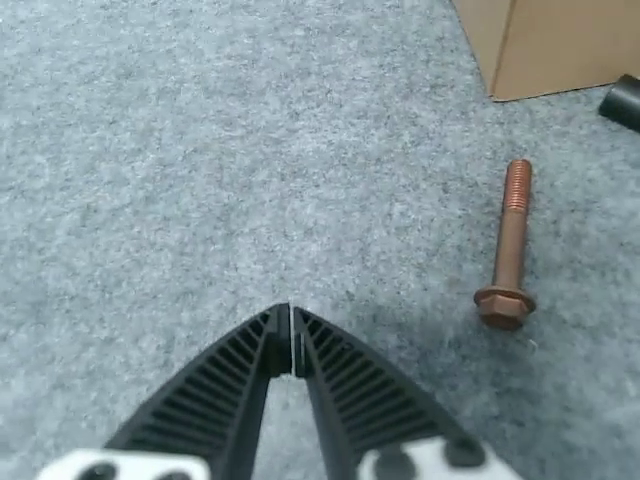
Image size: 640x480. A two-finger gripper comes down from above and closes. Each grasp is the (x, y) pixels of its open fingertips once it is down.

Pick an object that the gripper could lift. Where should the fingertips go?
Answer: [[464, 234], [555, 243]]

